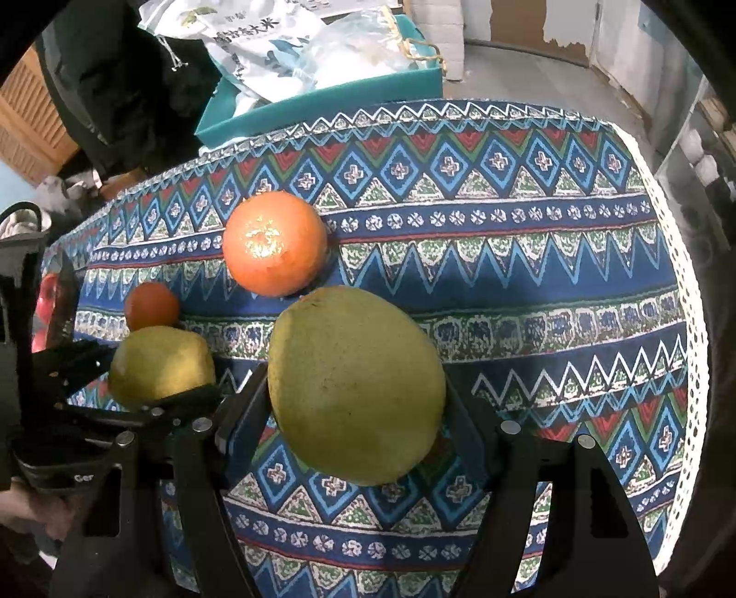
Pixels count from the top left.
Give me the depth of pixel (452, 404).
9.0 cm

How much distance separates the camera from pixel (367, 504)?
12.8 cm

From where the camera sits, does pixel (347, 531) lie nearer than pixel (358, 433)? Return a boolean.
false

How far off is pixel (384, 447) from whoever took this picture?
8.2 cm

Compare pixel (139, 307) with pixel (581, 293): which one is closer to the camera?
pixel (581, 293)

Find the distance between pixel (384, 447) and pixel (347, 531).
9.5 cm

